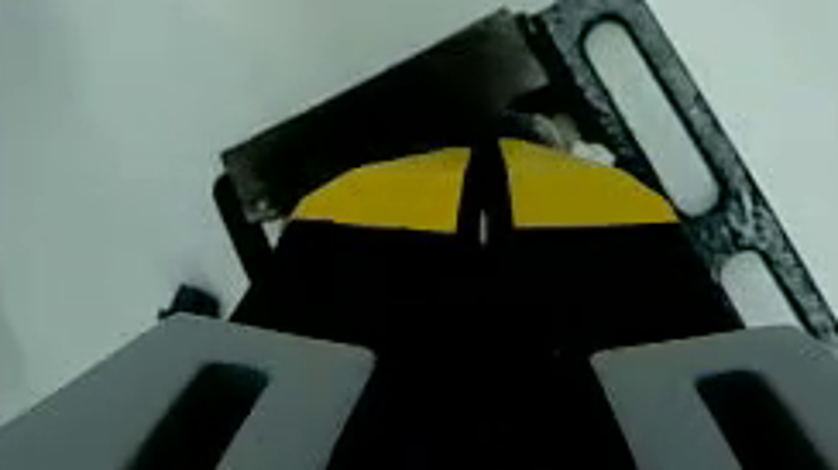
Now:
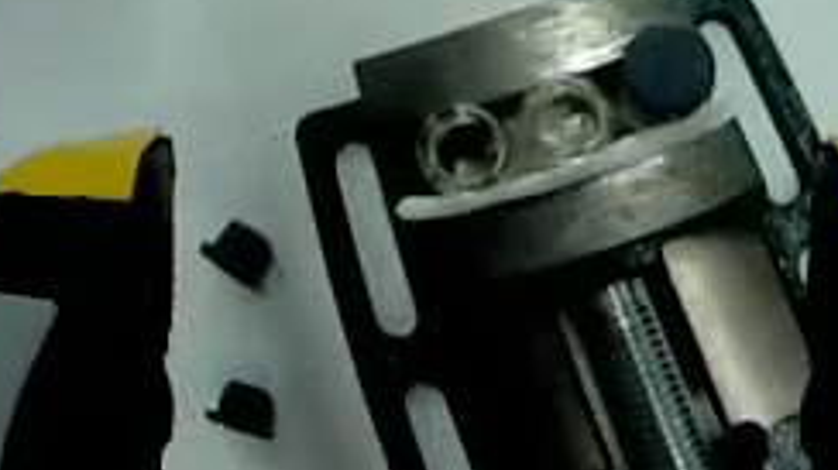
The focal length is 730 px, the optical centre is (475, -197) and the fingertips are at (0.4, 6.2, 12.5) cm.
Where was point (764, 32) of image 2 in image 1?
[656, 25]
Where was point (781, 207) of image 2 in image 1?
[697, 218]
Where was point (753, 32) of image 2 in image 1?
[643, 28]
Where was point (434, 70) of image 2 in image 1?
[299, 147]
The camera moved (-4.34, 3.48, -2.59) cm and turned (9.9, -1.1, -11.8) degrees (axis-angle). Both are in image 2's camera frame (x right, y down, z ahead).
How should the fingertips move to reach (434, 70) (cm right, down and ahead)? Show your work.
In image 1: (299, 147)
Lens distortion: too large to triangulate
Depth by eye ≈ 16.0 cm
Right of the camera ≈ -1.0 cm
Down from the camera ≈ 6.2 cm
From the fingertips = (right, down, depth) - fingertips = (-1.0, 6.2, 16.0) - (0.4, 6.2, 12.5) = (-1.4, 0.0, 3.5) cm
Between the fingers? no
